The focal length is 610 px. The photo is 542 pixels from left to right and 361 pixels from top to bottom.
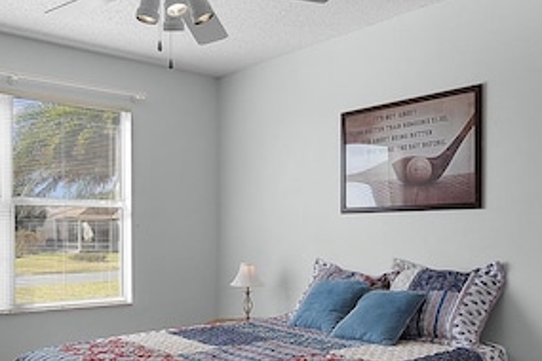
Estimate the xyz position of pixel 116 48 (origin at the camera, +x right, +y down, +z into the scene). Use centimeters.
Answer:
(-117, -98, 471)

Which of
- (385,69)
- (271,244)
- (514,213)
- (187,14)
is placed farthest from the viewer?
(271,244)

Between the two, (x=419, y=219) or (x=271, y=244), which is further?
(x=271, y=244)

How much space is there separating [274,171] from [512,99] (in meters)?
2.00

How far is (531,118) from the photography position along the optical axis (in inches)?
136

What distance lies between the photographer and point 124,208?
494 cm

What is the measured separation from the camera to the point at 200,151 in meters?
5.43

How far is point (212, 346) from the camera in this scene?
3.23m

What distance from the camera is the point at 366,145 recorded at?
4.29m

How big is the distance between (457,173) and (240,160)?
210 cm

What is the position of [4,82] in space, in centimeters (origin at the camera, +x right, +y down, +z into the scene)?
(-187, -67, 432)

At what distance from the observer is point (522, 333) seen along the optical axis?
3.38m

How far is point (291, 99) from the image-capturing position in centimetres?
491

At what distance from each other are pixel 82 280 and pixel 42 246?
42cm

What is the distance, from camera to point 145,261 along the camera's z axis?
4.98 meters

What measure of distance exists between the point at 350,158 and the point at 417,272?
1.01 m

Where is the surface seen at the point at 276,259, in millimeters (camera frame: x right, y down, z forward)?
(40, 648, 4919)

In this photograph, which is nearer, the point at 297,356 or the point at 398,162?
the point at 297,356

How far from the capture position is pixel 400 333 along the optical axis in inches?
131

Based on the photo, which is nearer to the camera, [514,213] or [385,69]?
[514,213]

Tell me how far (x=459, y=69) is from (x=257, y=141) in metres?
1.88

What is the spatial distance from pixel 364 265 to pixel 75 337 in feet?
7.36

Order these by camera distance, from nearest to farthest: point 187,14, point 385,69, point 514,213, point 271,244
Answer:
point 187,14, point 514,213, point 385,69, point 271,244
